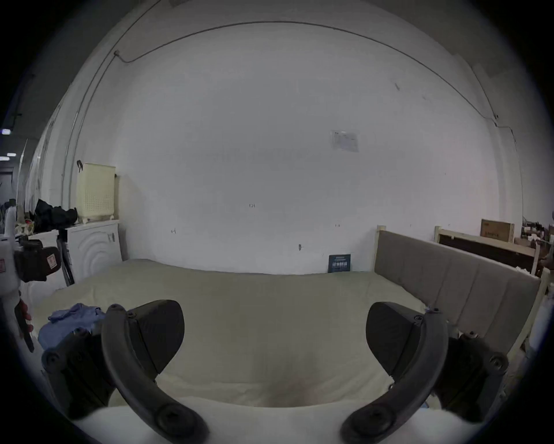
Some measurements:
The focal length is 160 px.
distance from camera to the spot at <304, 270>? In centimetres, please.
It's 114.8 cm away.
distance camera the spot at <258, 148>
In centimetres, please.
It's about 106.5 cm away.
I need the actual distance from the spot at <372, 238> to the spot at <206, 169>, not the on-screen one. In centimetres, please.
Around 135.5 cm.
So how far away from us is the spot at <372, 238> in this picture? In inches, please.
About 44.8 in.
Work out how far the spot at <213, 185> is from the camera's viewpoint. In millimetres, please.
Somewhere near 1085 mm.
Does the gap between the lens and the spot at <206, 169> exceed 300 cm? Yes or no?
no
